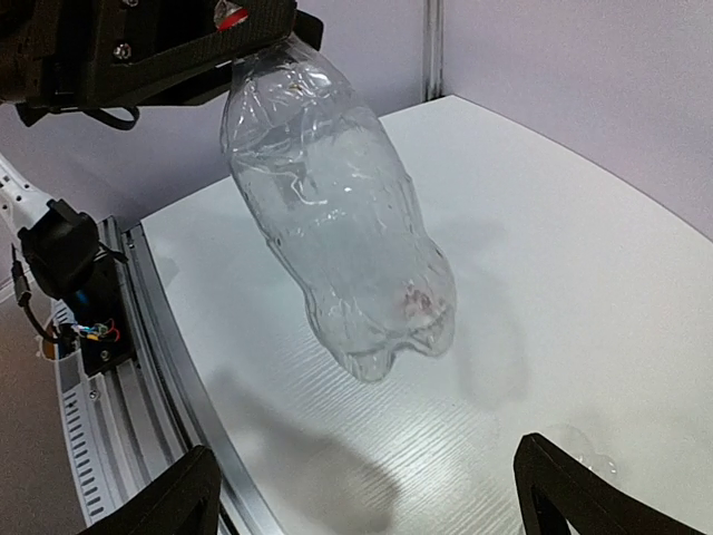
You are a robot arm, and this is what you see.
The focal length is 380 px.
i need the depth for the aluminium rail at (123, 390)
35.7 cm
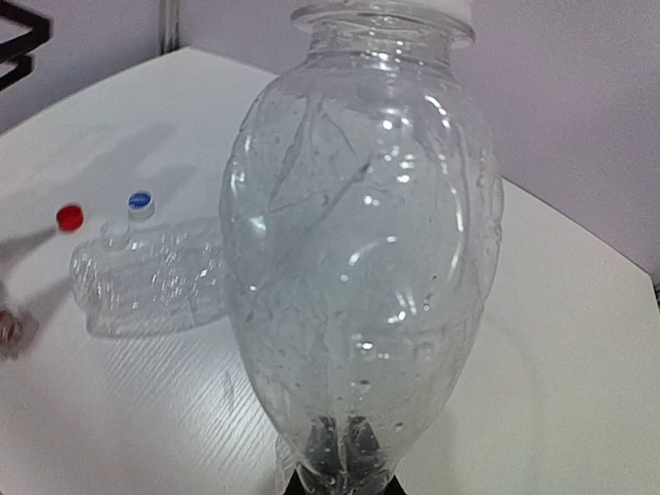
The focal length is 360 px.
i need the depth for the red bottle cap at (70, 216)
35.6 cm
